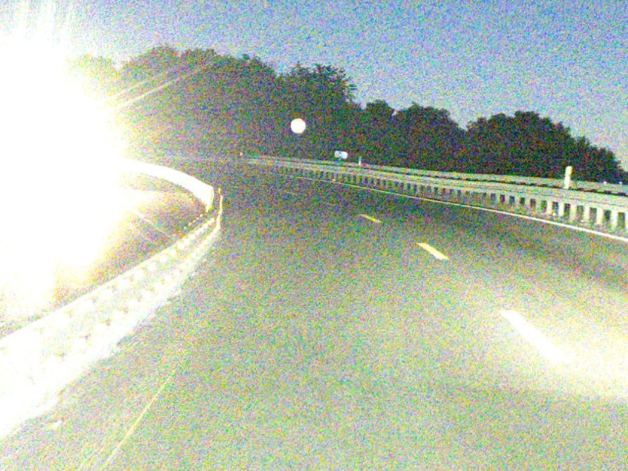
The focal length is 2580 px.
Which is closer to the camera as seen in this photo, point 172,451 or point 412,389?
point 172,451

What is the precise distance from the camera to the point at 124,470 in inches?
484

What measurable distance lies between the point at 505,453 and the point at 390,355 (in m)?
6.03

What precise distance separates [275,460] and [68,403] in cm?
271

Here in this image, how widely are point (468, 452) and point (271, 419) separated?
188cm

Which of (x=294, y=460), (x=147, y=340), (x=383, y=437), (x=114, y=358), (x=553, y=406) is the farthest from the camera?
(x=147, y=340)

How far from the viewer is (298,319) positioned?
22706 millimetres

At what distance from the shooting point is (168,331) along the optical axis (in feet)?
70.0

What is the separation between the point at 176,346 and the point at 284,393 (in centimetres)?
368

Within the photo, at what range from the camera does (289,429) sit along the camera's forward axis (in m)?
14.0

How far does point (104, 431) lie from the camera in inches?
551

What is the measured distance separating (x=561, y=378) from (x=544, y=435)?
347 centimetres

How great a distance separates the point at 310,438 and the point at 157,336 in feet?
23.4

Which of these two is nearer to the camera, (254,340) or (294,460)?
(294,460)

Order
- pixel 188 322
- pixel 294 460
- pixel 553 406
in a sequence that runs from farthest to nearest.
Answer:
pixel 188 322 > pixel 553 406 > pixel 294 460

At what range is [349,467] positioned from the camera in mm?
12381

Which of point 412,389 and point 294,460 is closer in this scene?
point 294,460

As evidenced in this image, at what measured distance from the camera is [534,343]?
66.8ft

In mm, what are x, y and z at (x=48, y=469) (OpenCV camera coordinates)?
(-1252, 1099, 12266)

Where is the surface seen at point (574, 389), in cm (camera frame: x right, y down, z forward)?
(165, 98, 1640)

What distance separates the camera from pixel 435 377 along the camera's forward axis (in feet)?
56.6

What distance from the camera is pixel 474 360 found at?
18.7 metres

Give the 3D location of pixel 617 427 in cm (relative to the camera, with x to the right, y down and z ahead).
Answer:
(168, 106, 1429)
